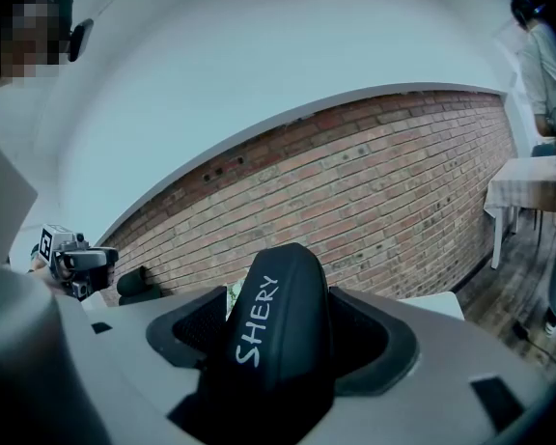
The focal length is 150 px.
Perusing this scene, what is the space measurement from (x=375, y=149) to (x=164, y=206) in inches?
45.62

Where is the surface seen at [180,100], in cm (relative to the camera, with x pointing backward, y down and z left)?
(-46.9, -55.8, 44.8)

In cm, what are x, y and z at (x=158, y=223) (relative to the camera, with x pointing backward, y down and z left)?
(-74.0, 1.0, 72.6)

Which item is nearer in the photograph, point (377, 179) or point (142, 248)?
point (377, 179)

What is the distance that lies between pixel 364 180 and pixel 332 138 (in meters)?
0.242

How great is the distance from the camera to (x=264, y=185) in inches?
25.52

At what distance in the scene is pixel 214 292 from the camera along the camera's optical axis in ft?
0.243

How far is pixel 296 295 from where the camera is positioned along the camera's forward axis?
0.074 meters

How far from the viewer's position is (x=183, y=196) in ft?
2.278

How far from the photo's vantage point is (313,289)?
3.12 inches

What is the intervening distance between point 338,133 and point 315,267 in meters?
0.696

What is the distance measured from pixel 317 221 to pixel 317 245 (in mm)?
115

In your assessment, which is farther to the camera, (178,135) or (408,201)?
(408,201)

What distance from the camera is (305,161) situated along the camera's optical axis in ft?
2.012

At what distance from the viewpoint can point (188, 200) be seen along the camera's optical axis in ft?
2.281

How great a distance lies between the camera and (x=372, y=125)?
21.64 inches

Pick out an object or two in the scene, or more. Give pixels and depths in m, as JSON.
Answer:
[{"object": "black oblong case", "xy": [273, 331], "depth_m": 0.059}]
